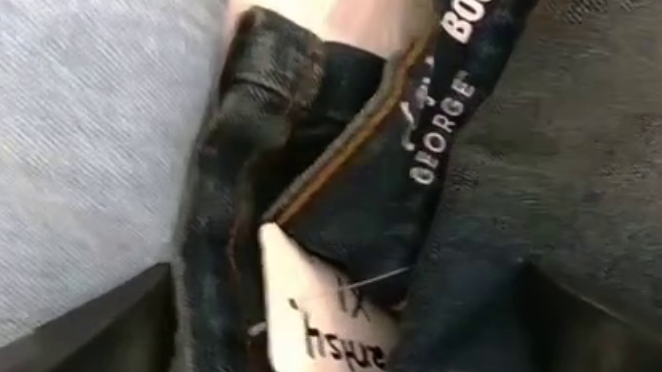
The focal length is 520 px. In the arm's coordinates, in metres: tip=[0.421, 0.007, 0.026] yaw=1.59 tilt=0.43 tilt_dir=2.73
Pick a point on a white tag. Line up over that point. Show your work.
White tag: at (331, 329)
Spot straight below the gripper: (334, 285)
Offset right in the picture ≈ -0.001 m
Offset up in the picture ≈ -0.010 m
Picture right, in the arm's axes = (cos(yaw), sin(yaw)) = (cos(1.59), sin(1.59)) = (-0.019, 1.000)
Picture up, in the arm's axes = (-sin(yaw), cos(yaw)) = (-1.000, -0.019)
Move = offset right × picture right + offset up × picture up = -0.001 × (-0.019, 1.000) + (-0.010) × (-1.000, -0.019) = (0.010, -0.001) m
Goal = tip + move = (0.421, 0.007) + (0.010, -0.001) = (0.431, 0.006) m
Distance to move = √(0.010² + (-0.001)²) = 0.010 m
Lined up to begin with (within 0.02 m)? 0.010 < 0.02, so yes
